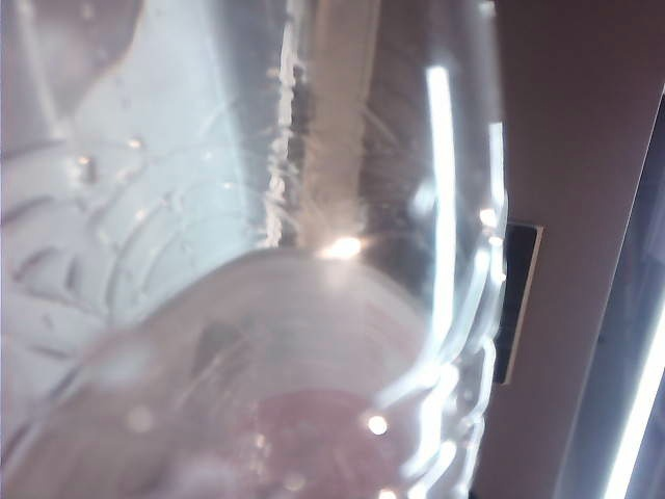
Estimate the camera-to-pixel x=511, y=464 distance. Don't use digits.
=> fifty-eight centimetres
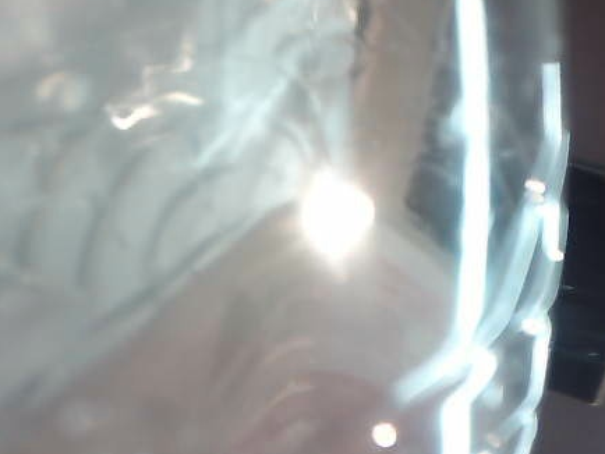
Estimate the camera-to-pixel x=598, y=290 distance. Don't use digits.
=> fifty-three centimetres
